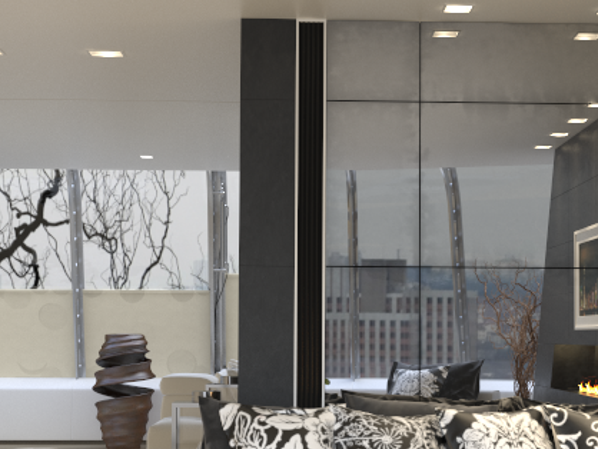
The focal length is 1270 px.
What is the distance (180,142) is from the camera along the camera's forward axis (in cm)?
1113

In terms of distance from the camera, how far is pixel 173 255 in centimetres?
1443

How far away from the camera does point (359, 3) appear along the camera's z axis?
6441 mm

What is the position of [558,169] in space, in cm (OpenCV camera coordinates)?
(138, -29, 671)

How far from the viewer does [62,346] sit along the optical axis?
14.6 metres

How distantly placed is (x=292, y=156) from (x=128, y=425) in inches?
291

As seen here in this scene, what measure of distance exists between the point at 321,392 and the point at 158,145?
515cm

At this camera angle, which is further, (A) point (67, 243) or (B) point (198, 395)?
(A) point (67, 243)

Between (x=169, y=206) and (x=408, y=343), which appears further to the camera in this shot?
(x=169, y=206)

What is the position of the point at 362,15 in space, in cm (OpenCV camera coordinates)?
(33, -109, 667)

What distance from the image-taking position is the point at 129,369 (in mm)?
13451

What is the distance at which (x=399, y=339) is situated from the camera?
662cm

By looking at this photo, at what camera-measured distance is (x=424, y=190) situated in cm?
669

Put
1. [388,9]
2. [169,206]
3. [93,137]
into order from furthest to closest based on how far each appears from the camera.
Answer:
[169,206], [93,137], [388,9]

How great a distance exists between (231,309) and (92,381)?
175 centimetres

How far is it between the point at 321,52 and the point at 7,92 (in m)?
3.04

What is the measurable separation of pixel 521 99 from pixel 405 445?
206 centimetres

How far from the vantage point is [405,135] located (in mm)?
6718

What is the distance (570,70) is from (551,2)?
528 millimetres

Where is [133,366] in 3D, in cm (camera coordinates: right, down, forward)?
(-174, 151, 1347)

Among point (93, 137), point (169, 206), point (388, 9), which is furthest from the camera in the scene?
point (169, 206)

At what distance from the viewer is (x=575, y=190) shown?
669 centimetres
